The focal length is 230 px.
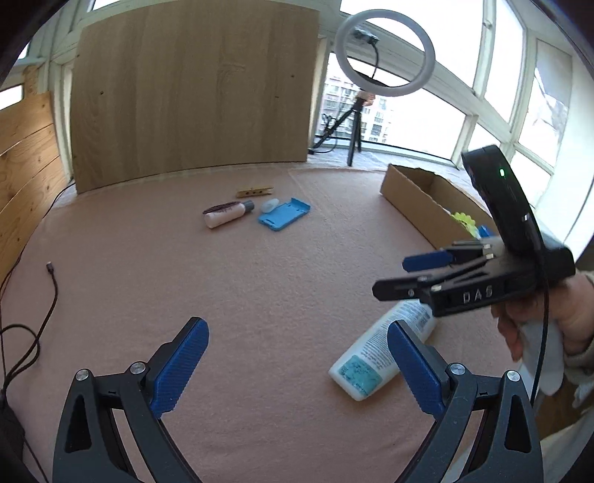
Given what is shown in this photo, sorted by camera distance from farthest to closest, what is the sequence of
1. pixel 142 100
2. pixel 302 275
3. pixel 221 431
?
pixel 142 100 > pixel 302 275 > pixel 221 431

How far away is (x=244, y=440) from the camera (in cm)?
11.6

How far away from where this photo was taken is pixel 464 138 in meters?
0.838

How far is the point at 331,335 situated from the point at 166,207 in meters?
0.292

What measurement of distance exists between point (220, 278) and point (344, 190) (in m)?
0.296

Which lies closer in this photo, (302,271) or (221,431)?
(221,431)

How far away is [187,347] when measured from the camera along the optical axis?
3.28 inches

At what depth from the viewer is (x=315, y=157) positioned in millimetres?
551

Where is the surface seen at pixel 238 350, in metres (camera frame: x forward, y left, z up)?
(0.170, 0.048, -0.078)

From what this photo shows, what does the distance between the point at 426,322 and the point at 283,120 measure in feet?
1.519

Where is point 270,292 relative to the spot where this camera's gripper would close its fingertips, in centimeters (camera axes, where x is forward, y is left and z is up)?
(8.9, 2.7, -0.3)

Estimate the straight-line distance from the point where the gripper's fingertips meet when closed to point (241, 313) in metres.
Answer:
0.085

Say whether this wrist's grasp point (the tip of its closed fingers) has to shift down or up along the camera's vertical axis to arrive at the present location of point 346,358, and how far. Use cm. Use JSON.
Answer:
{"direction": "down", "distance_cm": 4.5}

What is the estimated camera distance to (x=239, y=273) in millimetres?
231

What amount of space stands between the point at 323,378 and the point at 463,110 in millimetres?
1241

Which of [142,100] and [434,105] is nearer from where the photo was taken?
[142,100]

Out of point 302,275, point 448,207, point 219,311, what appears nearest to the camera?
point 219,311

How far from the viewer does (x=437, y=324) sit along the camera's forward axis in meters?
0.212

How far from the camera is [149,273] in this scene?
210 millimetres

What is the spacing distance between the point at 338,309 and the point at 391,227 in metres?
0.196

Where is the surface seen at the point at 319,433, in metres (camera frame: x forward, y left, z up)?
(0.127, -0.015, -0.129)

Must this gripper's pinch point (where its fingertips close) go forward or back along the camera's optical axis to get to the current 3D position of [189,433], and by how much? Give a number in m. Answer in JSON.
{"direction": "back", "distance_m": 0.020}

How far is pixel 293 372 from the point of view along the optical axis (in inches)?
6.44

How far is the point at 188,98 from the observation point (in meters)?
0.333

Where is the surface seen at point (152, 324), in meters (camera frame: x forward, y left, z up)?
(0.169, 0.131, -0.064)

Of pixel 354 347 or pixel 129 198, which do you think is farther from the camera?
pixel 129 198

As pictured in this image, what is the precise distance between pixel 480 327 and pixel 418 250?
0.148 m
